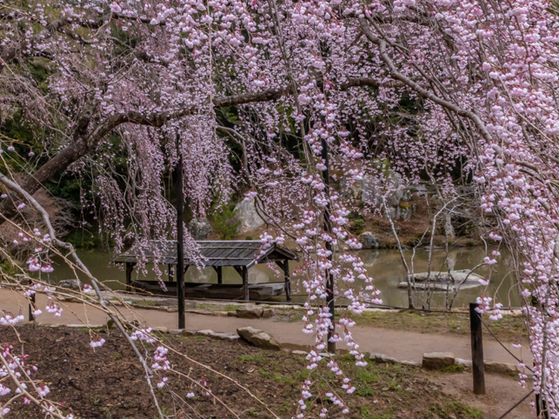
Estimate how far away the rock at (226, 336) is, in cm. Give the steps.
Edges: (210, 335), (239, 337)
Actual size ≈ 29.5 cm
Size in the image = √((239 - 210)² + (337 - 335)²) = 29 px
Focal length ≈ 520 px
Depth = focal length × actual size / size in the image = 520 × 29.5 / 29 = 529.0 cm
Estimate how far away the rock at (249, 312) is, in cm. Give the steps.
Edges: (235, 312), (263, 311)
Actual size ≈ 36.0 cm
Size in the image = √((263 - 235)² + (312 - 311)²) = 28 px
Depth = focal length × actual size / size in the image = 520 × 36.0 / 28 = 668.6 cm
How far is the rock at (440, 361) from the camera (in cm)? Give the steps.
Edges: (422, 361), (455, 361)
Actual size ≈ 27.9 cm
Size in the image = 455 - 422 = 33 px
Depth = focal length × actual size / size in the image = 520 × 27.9 / 33 = 439.6 cm
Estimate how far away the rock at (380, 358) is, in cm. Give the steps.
Edges: (364, 355), (399, 362)
Actual size ≈ 31.5 cm
Size in the image = √((399 - 364)² + (362 - 355)²) = 36 px
Depth = focal length × actual size / size in the image = 520 × 31.5 / 36 = 455.0 cm
